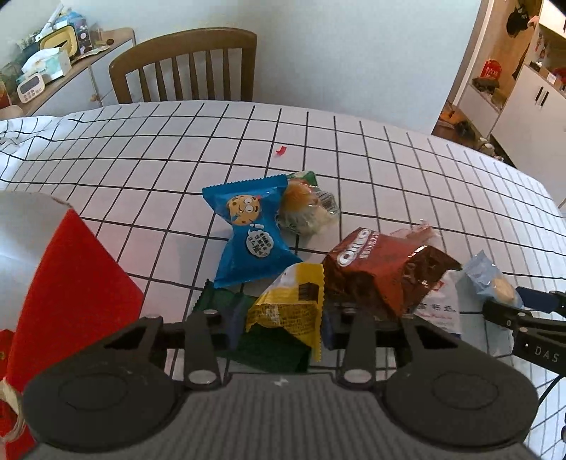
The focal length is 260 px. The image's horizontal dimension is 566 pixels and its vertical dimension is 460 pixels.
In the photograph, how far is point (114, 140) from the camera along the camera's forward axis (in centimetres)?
29.4

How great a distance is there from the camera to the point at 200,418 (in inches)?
1.74

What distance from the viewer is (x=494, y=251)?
23.6 centimetres

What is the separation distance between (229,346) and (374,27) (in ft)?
3.36

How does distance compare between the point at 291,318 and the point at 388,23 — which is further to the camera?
the point at 388,23

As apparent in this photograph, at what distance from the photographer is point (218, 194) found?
19.8cm

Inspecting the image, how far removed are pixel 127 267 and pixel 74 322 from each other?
10.2 cm

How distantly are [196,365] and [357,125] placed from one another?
35.9cm

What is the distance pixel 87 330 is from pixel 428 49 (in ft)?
3.82

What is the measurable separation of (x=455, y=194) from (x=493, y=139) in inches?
92.37

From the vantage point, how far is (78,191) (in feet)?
0.79

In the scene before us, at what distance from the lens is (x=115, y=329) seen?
14.1 cm

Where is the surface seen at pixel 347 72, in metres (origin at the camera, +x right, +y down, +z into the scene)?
(0.255, -0.618, 0.840)

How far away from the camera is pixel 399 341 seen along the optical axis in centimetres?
8.5

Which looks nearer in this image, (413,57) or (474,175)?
(474,175)

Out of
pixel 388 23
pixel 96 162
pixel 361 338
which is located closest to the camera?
pixel 361 338

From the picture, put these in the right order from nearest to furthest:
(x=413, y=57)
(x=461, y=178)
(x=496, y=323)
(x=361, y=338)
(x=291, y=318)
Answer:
(x=361, y=338) → (x=291, y=318) → (x=496, y=323) → (x=461, y=178) → (x=413, y=57)

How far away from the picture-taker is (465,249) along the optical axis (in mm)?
234

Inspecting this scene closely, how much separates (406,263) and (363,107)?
1.02 metres

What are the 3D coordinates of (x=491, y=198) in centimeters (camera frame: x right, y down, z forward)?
(30.4, -5.4, 28.9)

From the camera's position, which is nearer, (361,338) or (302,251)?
(361,338)

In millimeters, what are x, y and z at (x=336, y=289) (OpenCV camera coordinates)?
(37, 35, 171)

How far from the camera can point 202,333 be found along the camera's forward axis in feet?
0.27
